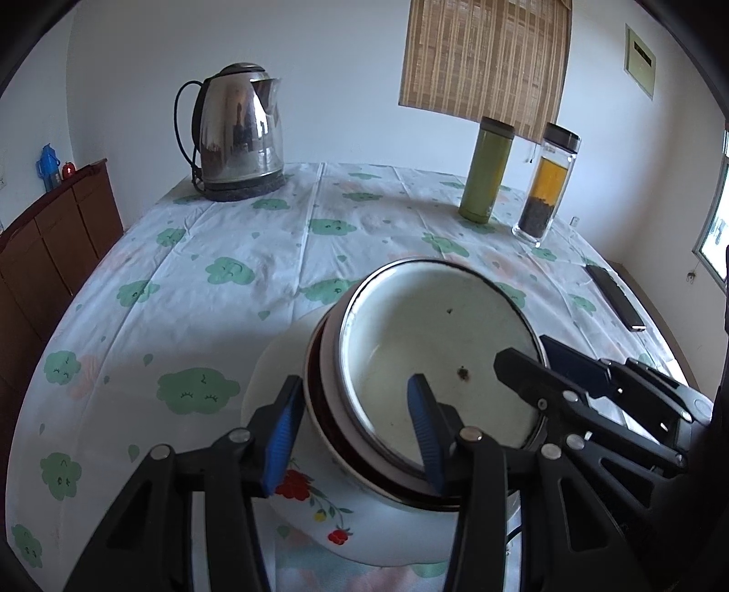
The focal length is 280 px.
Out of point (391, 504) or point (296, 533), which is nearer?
point (391, 504)

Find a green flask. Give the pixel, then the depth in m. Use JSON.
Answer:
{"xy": [485, 169], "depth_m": 0.374}

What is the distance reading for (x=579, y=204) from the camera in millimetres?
1704

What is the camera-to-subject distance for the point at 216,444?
69 mm

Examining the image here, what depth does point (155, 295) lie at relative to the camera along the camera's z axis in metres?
0.24

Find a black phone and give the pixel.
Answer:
[615,303]

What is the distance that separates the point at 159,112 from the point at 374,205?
1839 millimetres

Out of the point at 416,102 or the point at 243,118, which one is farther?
the point at 416,102

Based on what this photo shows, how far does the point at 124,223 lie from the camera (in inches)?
63.73

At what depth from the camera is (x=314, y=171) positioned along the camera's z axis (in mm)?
537

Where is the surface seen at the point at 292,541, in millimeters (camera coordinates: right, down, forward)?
(-37, 133, 117)

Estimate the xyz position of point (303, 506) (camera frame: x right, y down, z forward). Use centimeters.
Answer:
(-2.5, 9.0, 10.5)

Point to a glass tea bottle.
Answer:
(545,180)

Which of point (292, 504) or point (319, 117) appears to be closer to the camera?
point (292, 504)

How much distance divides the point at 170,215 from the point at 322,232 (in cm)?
27.9

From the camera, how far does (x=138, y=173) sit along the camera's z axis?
1.36 m

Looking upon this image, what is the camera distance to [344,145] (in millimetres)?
1474

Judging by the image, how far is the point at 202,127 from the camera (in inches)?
13.70

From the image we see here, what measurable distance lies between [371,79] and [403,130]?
1.258ft

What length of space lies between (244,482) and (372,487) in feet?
0.16

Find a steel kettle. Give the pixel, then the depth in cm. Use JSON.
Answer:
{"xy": [237, 132], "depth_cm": 36.2}
